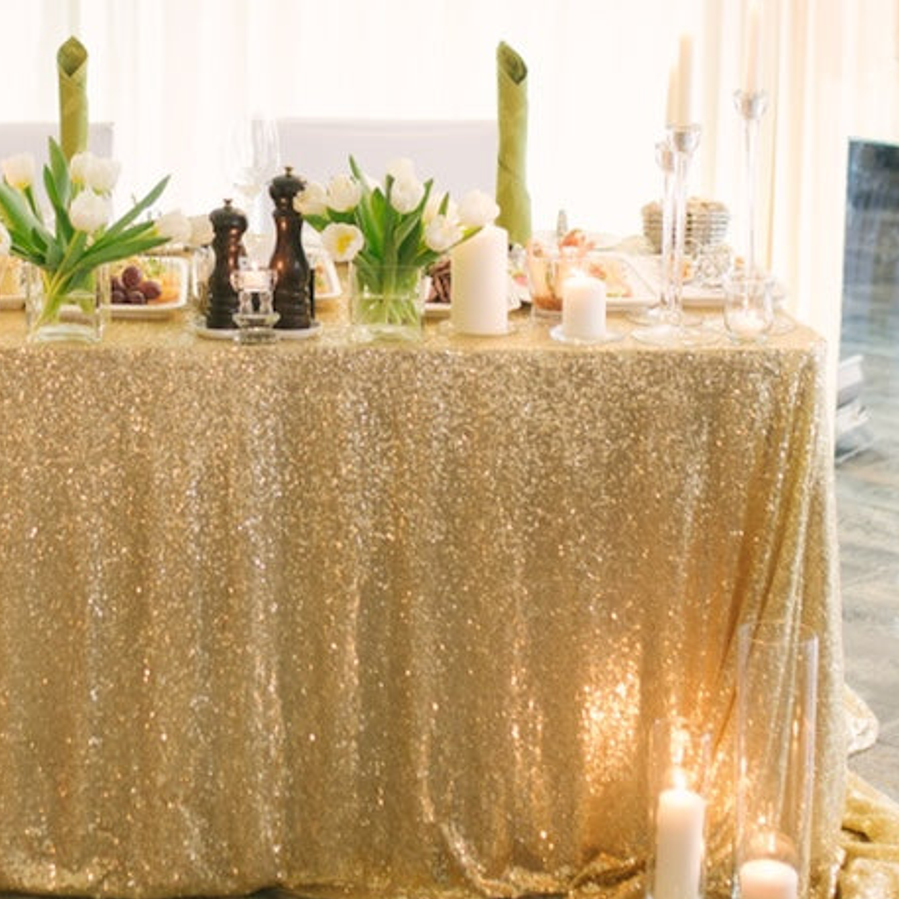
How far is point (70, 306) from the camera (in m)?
2.834
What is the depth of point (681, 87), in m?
2.994
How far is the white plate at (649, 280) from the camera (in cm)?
310.5
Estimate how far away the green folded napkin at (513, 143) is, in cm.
345.7
